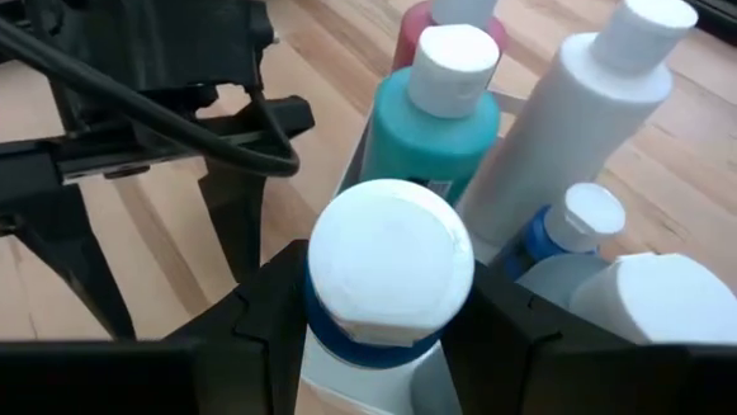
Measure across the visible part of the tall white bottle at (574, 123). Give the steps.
Actual size ≈ 4.4 cm
Edges: (536, 88), (609, 155)
Size in pixels = √((609 - 536)² + (155 - 88)²) = 99 px
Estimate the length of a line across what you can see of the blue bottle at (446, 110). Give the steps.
Actual size ≈ 4.7 cm
Edges: (377, 93), (499, 124)
Size in pixels = √((499 - 377)² + (124 - 93)²) = 126 px
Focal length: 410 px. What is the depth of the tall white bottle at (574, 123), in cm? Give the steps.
Distance from the camera = focal length · actual size / size in pixels = 410 · 4.4 / 99 = 18.2 cm
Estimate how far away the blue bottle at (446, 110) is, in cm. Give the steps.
Distance from the camera = focal length · actual size / size in pixels = 410 · 4.7 / 126 = 15.3 cm
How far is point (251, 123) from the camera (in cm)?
21.7
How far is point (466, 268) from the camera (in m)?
0.07
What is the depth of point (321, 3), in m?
0.44
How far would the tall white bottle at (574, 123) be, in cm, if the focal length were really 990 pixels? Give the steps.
Distance from the camera = focal length · actual size / size in pixels = 990 · 4.4 / 99 = 44.0 cm
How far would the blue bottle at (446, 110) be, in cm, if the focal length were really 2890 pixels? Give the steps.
Distance from the camera = focal length · actual size / size in pixels = 2890 · 4.7 / 126 = 107.8 cm
